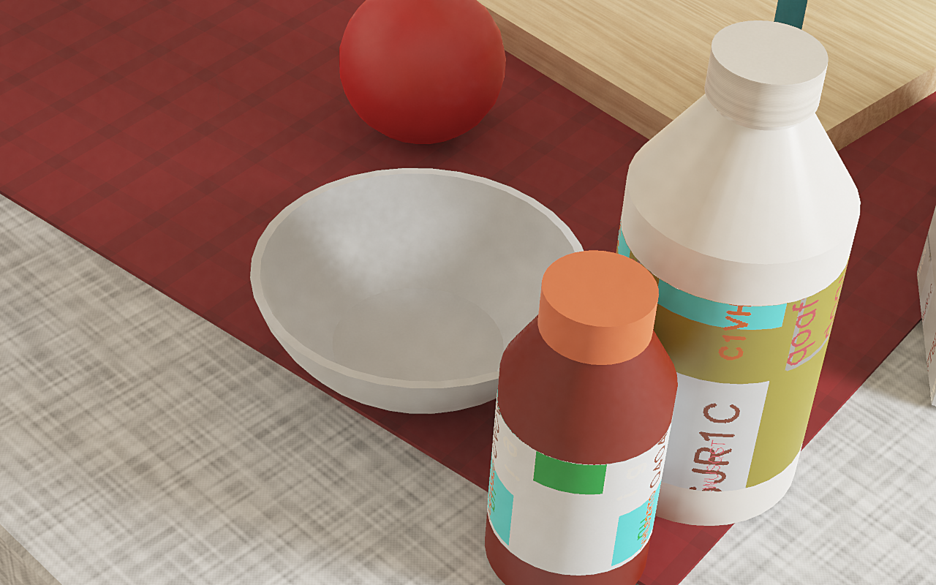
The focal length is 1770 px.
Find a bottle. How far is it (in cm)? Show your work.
Location: (742, 268)
Edges: (617, 245), (838, 299)
Apparent span = √((838 - 617)² + (299 - 245)²) = 228 px
True span ≈ 6.2 cm
Depth = focal length · true span / apparent span = 1770 · 6.2 / 228 = 48.1 cm
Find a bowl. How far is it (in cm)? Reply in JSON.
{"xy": [406, 284], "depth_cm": 59.4}
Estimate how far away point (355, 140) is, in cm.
66.3
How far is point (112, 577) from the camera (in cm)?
50.1
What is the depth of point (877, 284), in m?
0.615
